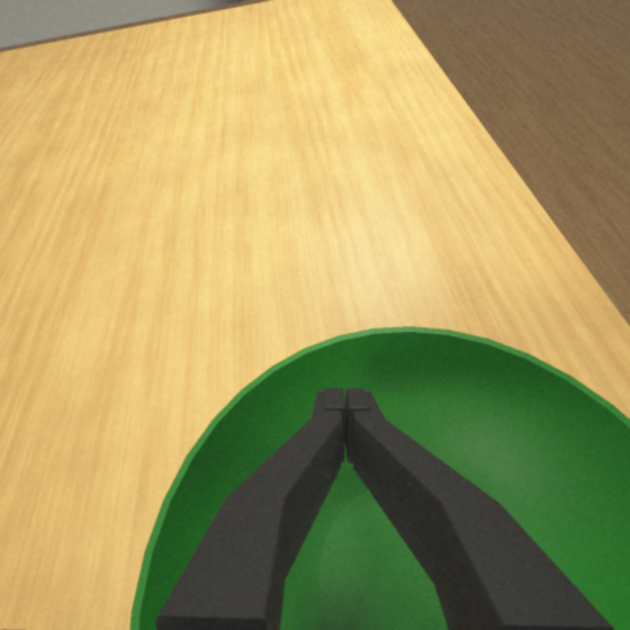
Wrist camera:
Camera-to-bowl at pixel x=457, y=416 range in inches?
approximately 7.2 inches
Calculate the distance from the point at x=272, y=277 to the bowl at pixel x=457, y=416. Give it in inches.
approximately 6.2 inches
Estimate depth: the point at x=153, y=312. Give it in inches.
approximately 10.7 inches
